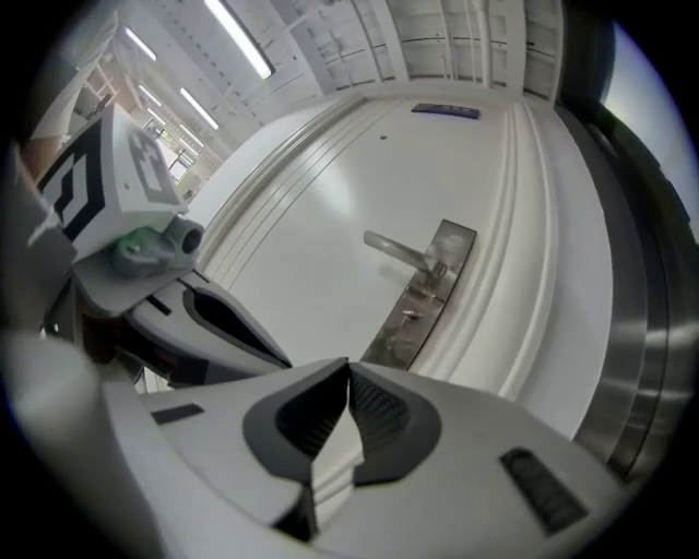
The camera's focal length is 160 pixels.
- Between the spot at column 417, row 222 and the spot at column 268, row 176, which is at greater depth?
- the spot at column 268, row 176
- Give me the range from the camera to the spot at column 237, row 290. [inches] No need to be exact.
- roughly 17 inches
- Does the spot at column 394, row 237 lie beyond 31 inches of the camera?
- nope
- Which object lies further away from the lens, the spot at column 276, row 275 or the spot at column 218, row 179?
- the spot at column 218, row 179
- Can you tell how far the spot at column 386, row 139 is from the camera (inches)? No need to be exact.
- roughly 19 inches
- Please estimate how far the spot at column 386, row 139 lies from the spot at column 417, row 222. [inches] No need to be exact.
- roughly 16 inches
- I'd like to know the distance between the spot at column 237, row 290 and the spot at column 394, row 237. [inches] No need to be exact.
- roughly 18 inches
